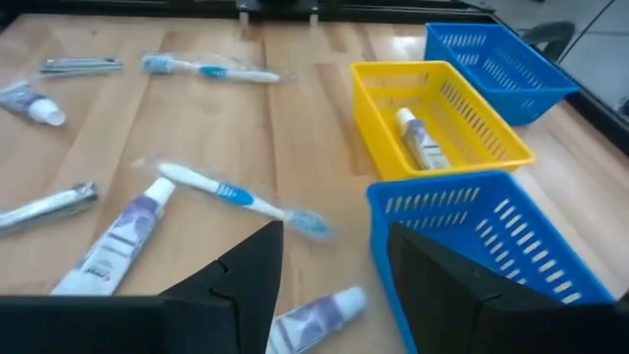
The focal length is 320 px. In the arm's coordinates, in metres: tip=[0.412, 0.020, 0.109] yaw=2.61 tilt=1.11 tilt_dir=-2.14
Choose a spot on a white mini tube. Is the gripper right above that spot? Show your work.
White mini tube: at (94, 276)
Going straight down, the gripper lands at: (317, 331)
Offset right in the picture ≈ -0.144 m
Offset up in the picture ≈ 0.031 m
Picture right, in the arm's axes = (cos(yaw), sin(yaw)) = (cos(2.61), sin(2.61)) = (-0.862, 0.507)
Picture up, in the arm's axes = (-sin(yaw), cos(yaw)) = (-0.507, -0.862)
Move = offset right × picture right + offset up × picture up = -0.144 × (-0.862, 0.507) + 0.031 × (-0.507, -0.862) = (0.108, -0.100) m
Goal = tip + move = (0.412, 0.020) + (0.108, -0.100) = (0.520, -0.080) m
Length of the move = √(0.108² + (-0.100)²) = 0.147 m
Lined up (within 0.02 m)? 0.147 ≥ 0.02, so no
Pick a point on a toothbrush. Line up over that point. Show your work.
Toothbrush: at (307, 221)
Going straight down, the gripper lands at: (317, 331)
Offset right in the picture ≈ -0.007 m
Offset up in the picture ≈ 0.076 m
Picture right, in the arm's axes = (cos(yaw), sin(yaw)) = (cos(2.61), sin(2.61)) = (-0.862, 0.507)
Picture up, in the arm's axes = (-sin(yaw), cos(yaw)) = (-0.507, -0.862)
Move = offset right × picture right + offset up × picture up = -0.007 × (-0.862, 0.507) + 0.076 × (-0.507, -0.862) = (-0.032, -0.069) m
Goal = tip + move = (0.412, 0.020) + (-0.032, -0.069) = (0.380, -0.049) m
Length of the move = √((-0.032)² + (-0.069)²) = 0.076 m
Lined up before the move (within 0.02 m)? 0.076 ≥ 0.02, so no
